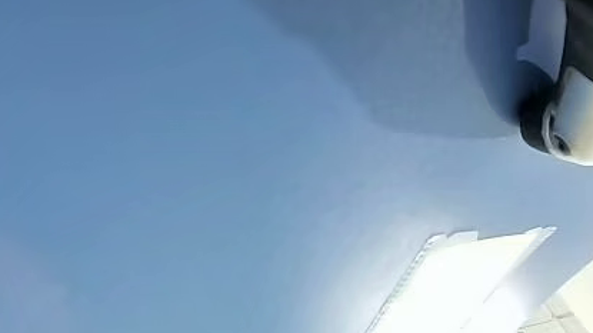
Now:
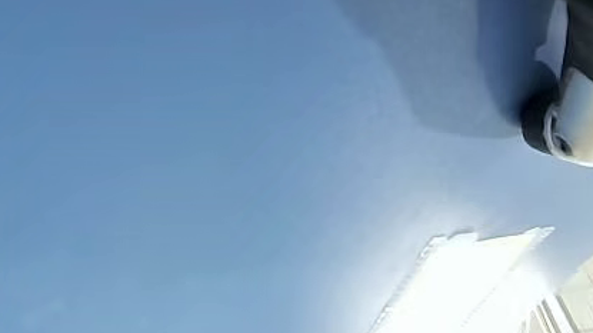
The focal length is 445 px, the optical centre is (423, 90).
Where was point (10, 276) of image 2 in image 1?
out of view
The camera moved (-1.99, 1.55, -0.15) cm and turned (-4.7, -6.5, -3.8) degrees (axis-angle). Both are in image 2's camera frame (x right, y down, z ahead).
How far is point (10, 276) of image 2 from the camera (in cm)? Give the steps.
Same point in image 1: out of view, so can't triangulate
Estimated depth ≈ 8.5 cm
